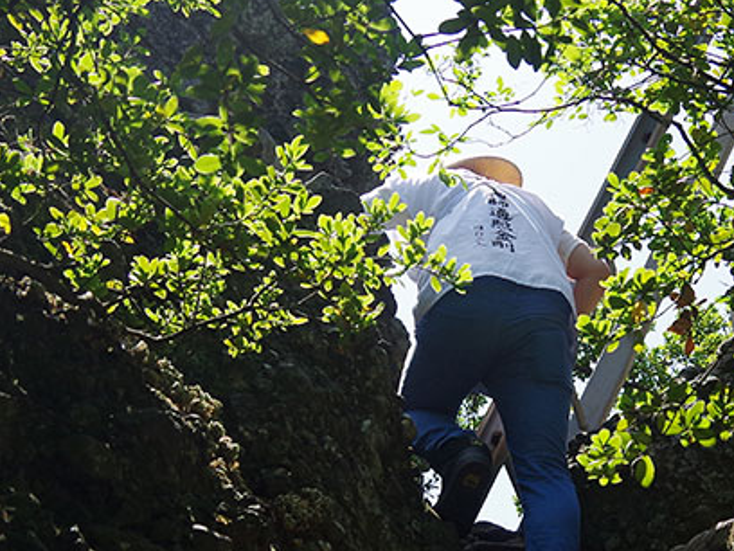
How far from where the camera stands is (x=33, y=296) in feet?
11.6

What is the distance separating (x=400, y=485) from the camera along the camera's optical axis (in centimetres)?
498

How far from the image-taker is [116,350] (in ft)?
11.7

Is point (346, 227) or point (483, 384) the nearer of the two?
point (346, 227)

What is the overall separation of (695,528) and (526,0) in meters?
3.20

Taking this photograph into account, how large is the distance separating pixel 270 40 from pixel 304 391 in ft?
11.1

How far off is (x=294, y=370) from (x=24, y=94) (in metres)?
1.70

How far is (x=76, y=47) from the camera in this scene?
3209mm

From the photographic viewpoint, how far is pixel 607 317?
338 centimetres

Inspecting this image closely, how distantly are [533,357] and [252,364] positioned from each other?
1708 mm

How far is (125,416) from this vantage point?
3.34 m

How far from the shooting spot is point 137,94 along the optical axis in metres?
3.02

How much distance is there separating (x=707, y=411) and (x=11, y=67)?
2727 mm

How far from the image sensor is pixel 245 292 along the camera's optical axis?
14.8ft

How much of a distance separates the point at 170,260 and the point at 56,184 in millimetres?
405

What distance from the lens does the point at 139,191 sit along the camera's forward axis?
3.10 m

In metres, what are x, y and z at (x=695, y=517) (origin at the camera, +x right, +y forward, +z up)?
(1.49, 5.03, -1.10)

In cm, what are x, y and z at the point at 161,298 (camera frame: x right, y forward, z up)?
(-61, 352, -7)

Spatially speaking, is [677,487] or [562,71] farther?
[677,487]

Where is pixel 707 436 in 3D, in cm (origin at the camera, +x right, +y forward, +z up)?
(102, 333, -48)
